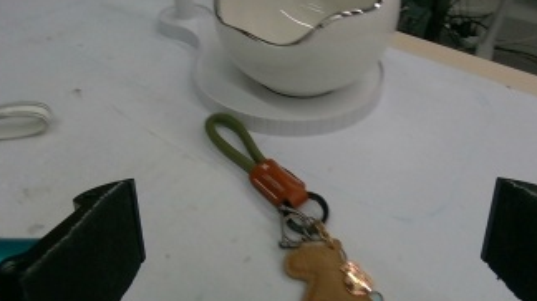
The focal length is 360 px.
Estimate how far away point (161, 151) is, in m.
0.257
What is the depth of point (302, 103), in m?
0.275
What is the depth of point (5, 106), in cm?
25.4
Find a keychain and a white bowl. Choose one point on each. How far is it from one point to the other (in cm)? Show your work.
Keychain: pixel (340, 296), depth ≈ 18.1 cm
White bowl: pixel (279, 20), depth ≈ 31.0 cm
Gap in the image plane ≈ 19.8 cm
Depth gap = 31.0 - 18.1 = 12.9 cm
Straight-line distance = √(gap in the image plane² + depth gap²) = √(19.8² + 12.9²) = 23.6 cm
